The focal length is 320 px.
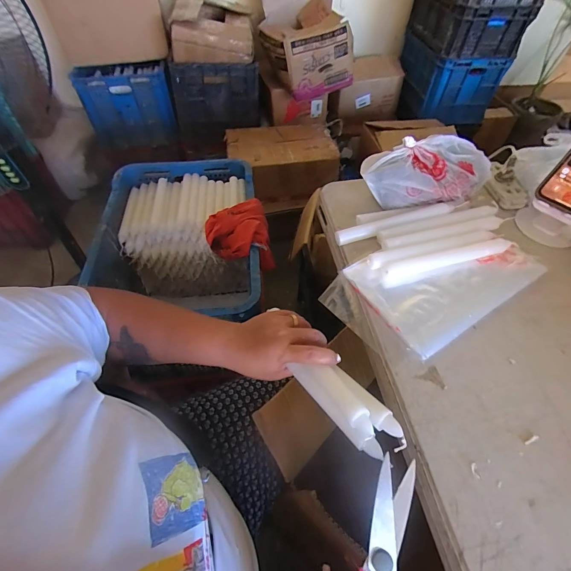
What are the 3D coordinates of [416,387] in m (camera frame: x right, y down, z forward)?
(0.147, 0.115, 0.362)

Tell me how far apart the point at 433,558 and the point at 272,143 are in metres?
1.35

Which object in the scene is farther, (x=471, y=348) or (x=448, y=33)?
(x=448, y=33)

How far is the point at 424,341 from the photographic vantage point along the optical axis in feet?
1.28

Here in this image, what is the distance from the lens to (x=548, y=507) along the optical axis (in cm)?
29.5

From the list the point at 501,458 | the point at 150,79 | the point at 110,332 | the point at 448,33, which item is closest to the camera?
the point at 501,458

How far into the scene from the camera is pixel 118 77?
4.271 feet

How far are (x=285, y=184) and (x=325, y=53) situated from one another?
1.883ft

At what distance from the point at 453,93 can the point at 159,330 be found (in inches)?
75.95

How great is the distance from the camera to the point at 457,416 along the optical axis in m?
0.34

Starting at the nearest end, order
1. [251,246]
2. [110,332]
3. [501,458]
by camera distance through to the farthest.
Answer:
1. [501,458]
2. [110,332]
3. [251,246]

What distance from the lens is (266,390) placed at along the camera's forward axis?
513mm

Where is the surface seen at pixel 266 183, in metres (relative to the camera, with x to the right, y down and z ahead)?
(-0.079, -0.412, 1.299)

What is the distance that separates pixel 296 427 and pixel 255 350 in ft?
0.70

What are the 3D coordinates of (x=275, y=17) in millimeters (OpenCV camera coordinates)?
(-54, -1373, 1642)

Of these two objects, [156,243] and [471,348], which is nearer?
[471,348]

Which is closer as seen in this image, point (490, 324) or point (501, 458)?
point (501, 458)

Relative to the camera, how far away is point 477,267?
0.46m

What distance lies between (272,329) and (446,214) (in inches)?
13.54

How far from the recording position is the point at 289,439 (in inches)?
19.91

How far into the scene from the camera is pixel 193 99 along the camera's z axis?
4.565ft

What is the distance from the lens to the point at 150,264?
83.2cm

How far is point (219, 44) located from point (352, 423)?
160.5cm
